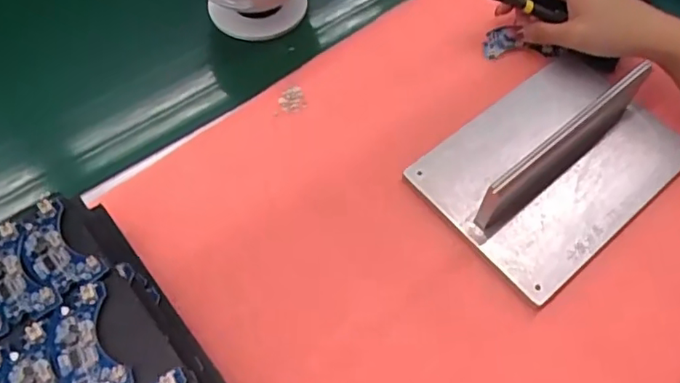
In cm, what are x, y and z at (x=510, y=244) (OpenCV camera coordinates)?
(12.3, 3.8, 41.3)

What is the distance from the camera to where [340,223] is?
44.9 cm

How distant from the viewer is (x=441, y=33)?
0.535 meters

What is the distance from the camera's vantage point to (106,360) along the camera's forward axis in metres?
0.328

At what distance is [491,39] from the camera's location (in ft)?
1.718

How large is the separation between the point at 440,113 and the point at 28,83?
1.077 metres

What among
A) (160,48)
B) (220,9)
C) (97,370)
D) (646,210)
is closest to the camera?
(97,370)

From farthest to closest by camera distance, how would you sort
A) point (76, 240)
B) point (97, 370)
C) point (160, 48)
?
point (160, 48), point (76, 240), point (97, 370)

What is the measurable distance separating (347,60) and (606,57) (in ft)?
0.743

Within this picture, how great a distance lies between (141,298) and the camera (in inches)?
13.89

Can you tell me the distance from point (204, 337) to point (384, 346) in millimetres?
119

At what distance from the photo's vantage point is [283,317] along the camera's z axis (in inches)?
15.93

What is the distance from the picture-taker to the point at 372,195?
0.463m

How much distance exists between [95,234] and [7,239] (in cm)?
4.8

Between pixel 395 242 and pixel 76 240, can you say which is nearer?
pixel 76 240

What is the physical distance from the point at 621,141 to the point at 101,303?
396 millimetres

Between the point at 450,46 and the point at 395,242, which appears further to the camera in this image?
the point at 450,46

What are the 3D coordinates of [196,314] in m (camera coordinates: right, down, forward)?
(-0.096, 0.082, 0.399)

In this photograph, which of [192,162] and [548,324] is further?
[192,162]

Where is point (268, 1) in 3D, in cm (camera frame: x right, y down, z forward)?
(-6.3, -16.7, 50.8)

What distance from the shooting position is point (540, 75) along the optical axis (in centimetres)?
49.0

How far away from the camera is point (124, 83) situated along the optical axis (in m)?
1.217

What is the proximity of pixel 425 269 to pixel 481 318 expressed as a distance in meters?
0.054
